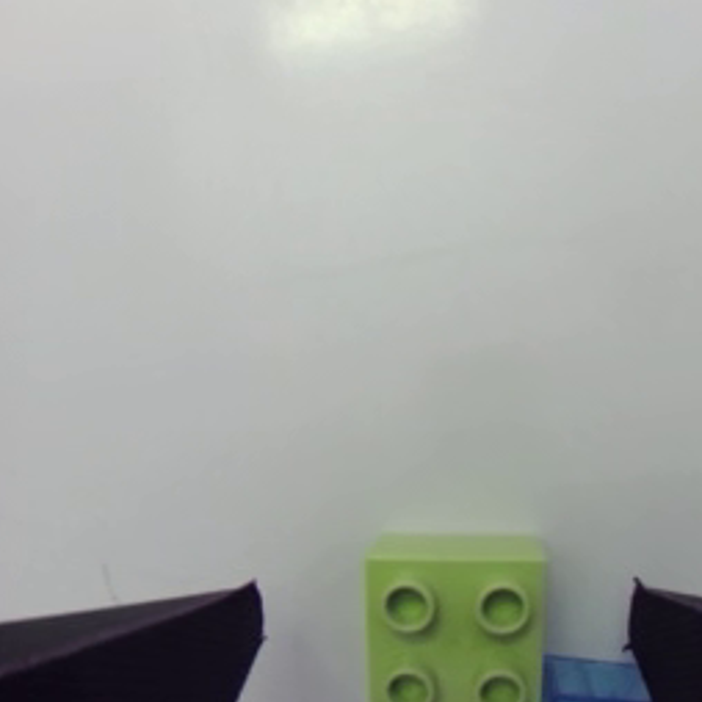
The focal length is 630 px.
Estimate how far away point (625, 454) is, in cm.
12.1
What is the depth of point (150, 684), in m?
0.070
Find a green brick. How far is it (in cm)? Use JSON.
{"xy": [454, 584], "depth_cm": 10.4}
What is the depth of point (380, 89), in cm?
11.9
